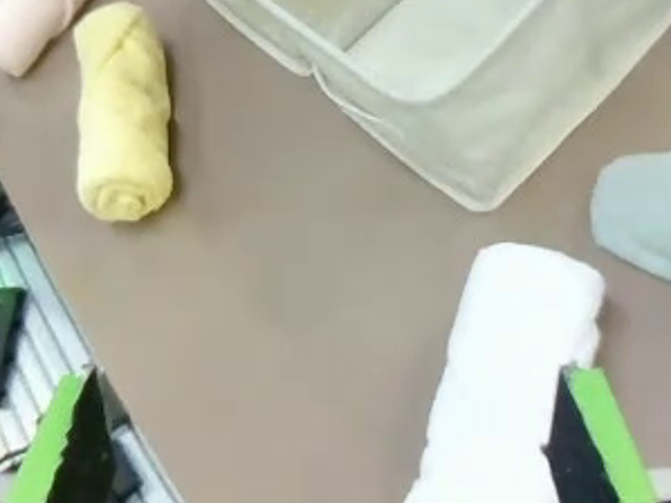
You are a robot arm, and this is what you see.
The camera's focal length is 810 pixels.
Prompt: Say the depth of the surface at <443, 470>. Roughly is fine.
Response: around 46 cm

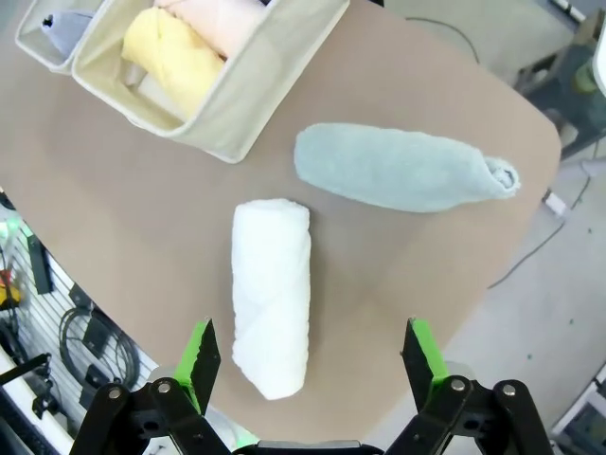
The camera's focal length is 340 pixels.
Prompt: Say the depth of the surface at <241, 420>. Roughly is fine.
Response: around 46 cm

